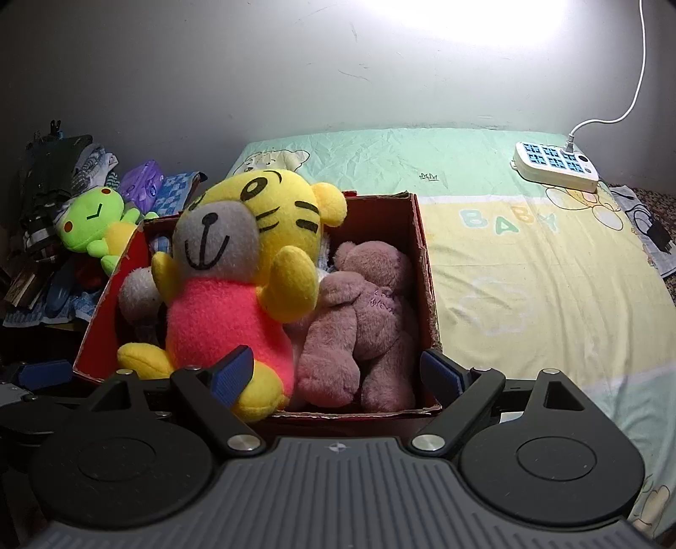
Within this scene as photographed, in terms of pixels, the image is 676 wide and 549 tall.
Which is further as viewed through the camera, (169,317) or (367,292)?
(367,292)

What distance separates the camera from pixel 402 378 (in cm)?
21.7

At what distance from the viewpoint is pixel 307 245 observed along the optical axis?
19.0cm

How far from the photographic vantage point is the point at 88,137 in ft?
1.716

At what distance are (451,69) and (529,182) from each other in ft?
0.891

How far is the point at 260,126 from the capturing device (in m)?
0.629

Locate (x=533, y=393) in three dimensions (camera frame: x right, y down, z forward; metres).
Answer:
(0.053, 0.033, 0.070)

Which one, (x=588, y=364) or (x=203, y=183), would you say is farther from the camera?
(x=203, y=183)

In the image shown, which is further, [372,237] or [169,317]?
[372,237]

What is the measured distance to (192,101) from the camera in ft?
1.880

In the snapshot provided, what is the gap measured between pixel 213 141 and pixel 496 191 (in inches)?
24.18

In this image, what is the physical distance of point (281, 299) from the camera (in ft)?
0.561

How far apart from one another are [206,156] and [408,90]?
0.493 m

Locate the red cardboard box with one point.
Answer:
[418,270]

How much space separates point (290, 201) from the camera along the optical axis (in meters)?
0.187

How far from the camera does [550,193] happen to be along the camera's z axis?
1.426ft

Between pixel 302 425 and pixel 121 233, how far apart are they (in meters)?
0.447

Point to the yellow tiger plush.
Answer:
(237, 270)

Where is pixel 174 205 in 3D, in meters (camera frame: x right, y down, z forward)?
(-0.328, -0.137, 0.557)
